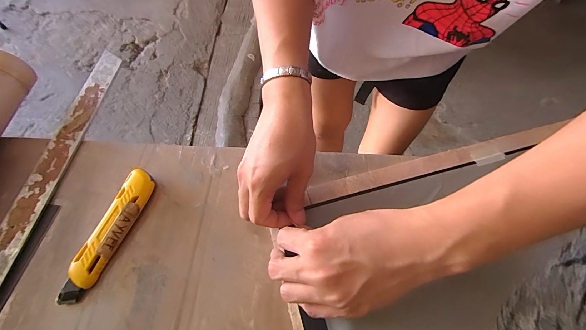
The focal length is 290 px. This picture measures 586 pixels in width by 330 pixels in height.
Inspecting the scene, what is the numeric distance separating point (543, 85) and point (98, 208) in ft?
6.041

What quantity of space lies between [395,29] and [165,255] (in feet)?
1.274

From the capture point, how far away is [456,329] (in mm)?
263

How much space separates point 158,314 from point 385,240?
230 mm

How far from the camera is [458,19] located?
0.307 metres

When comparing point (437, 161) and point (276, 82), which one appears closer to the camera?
point (276, 82)

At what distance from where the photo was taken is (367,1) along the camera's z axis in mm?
359

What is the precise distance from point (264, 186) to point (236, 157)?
11.4cm

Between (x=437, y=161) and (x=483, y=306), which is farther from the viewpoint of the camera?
(x=437, y=161)

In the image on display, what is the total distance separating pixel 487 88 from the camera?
148.9 centimetres

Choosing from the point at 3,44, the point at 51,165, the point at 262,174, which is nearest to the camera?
the point at 262,174

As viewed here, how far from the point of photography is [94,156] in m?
0.373

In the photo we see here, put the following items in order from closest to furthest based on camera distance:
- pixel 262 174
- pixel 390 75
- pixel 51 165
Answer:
1. pixel 262 174
2. pixel 51 165
3. pixel 390 75

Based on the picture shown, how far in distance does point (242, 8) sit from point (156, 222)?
5.848 ft

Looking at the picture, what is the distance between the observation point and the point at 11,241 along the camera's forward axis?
31.4cm

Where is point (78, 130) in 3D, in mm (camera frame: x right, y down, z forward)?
(-287, -46, 384)

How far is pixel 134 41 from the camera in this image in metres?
1.692

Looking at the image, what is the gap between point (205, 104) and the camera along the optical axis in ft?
4.676

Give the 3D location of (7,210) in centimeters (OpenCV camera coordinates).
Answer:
(-32.8, 5.3, 33.1)

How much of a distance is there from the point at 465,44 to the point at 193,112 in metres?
1.276

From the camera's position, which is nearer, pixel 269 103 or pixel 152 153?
pixel 269 103

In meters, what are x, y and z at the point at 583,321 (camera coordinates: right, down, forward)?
(0.262, 0.141, 0.259)

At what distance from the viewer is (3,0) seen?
193.3 centimetres
